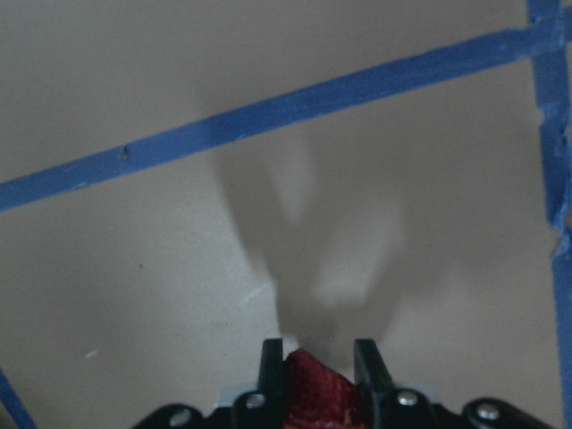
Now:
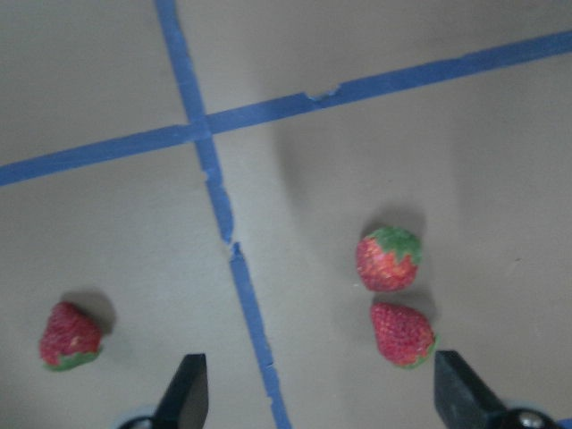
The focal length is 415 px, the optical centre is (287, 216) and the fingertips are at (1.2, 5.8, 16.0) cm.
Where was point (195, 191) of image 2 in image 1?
[517, 144]
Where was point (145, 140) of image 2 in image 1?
[450, 59]
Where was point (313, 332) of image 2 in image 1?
out of view
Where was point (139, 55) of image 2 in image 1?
out of view
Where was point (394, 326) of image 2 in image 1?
out of view
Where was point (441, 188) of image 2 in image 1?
out of view
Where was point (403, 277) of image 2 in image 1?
out of view
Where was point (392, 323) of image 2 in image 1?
out of view
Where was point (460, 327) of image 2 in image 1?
out of view
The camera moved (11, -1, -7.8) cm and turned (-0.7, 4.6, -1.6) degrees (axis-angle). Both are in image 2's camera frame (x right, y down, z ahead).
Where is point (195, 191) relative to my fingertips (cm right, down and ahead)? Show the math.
In image 1: (517, 144)
Lens distortion: small
Without the rotation = (517, 144) rotated by (0.7, -4.6, 1.6) degrees = (478, 147)
Parallax in x = 478 - 195 = 283 px
Pixels from centre = 478 - 287 = 191 px
Depth = (focal length · move right - pixels from centre · move ahead) / parallax = (415 · 11 - 191 · (-7.8)) / 283 = (4565 - (-1489.8)) / 283 = 6054.8 / 283 = 21.4 cm
Right of the camera = (x - centre x) · depth / focal length = (195 - 287) · 21.4 / 415 = -4.7 cm
Down from the camera = (y - centre y) · depth / focal length = (191 - 216) · 21.4 / 415 = -1.3 cm
Offset = (right, down, depth) - fingertips = (-4.7, -1.3, 21.4) - (1.2, 5.8, 16.0) = (-5.9, -7.1, 5.4) cm
Between the fingers? no
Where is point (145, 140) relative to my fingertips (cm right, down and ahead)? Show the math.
In image 1: (450, 59)
Lens distortion: small
Without the rotation = (450, 59) rotated by (0.7, -4.6, 1.6) degrees = (418, 62)
Parallax in x = 418 - 145 = 273 px
Pixels from centre = 418 - 287 = 131 px
Depth = (focal length · move right - pixels from centre · move ahead) / parallax = (415 · 11 - 131 · (-7.8)) / 273 = (4565 - (-1021.8)) / 273 = 5586.8 / 273 = 20.5 cm
Right of the camera = (x - centre x) · depth / focal length = (145 - 287) · 20.5 / 415 = -7.0 cm
Down from the camera = (y - centre y) · depth / focal length = (140 - 216) · 20.5 / 415 = -3.8 cm
Offset = (right, down, depth) - fingertips = (-7.0, -3.8, 20.5) - (1.2, 5.8, 16.0) = (-8.2, -9.6, 4.5) cm
Between the fingers? no
